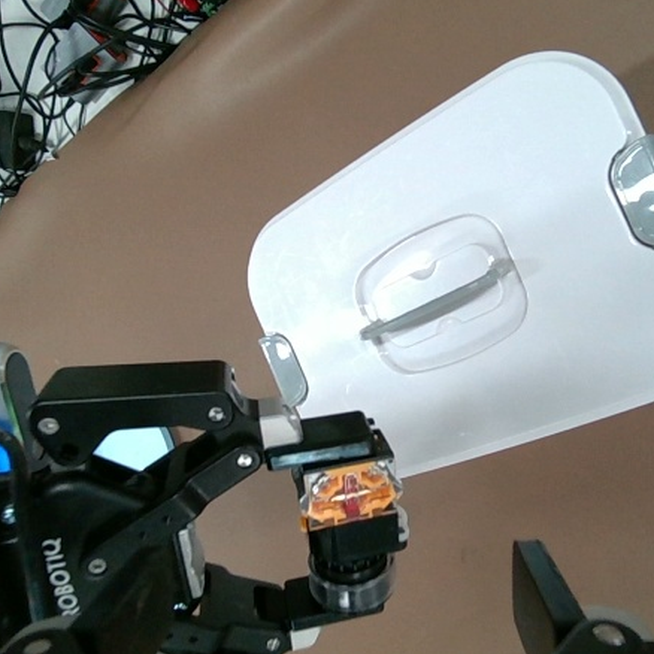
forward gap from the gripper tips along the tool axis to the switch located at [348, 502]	9 centimetres
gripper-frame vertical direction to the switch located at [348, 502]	down
